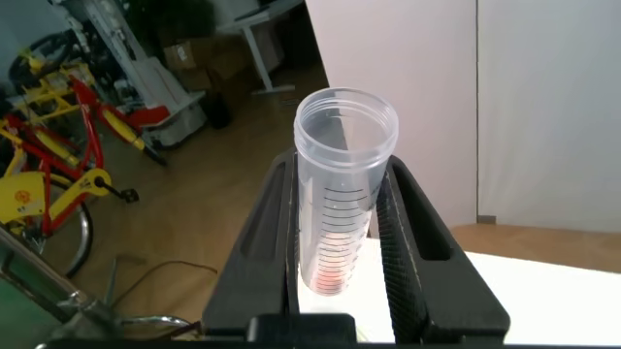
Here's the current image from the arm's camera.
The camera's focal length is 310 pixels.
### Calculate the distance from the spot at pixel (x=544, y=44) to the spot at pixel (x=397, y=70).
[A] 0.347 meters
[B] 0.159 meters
A

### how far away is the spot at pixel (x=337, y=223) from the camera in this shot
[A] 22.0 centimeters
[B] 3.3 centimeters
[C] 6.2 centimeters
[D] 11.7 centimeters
D

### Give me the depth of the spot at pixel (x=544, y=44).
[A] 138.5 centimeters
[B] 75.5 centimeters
B

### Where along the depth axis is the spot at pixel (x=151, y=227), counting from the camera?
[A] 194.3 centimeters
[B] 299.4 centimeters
A

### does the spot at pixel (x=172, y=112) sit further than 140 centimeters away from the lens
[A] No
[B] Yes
B

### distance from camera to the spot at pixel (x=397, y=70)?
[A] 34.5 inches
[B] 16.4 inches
A

